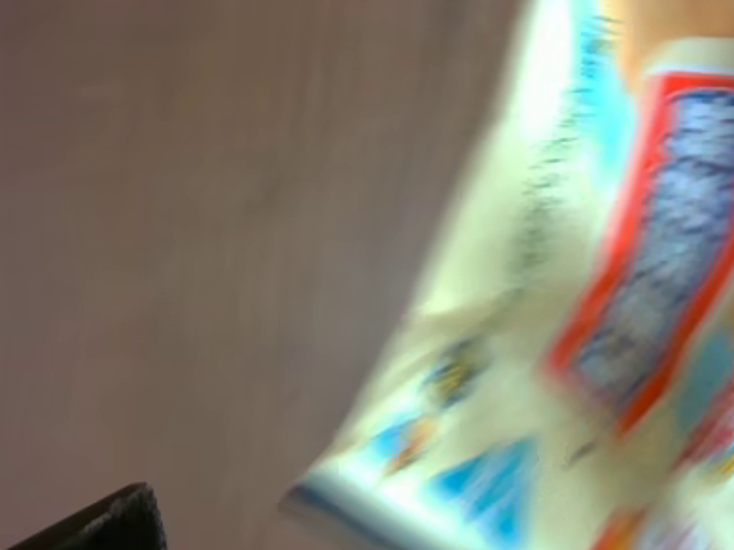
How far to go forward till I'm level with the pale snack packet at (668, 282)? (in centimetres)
7.2 centimetres.
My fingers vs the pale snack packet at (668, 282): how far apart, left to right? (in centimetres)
Right by 5.4 centimetres.
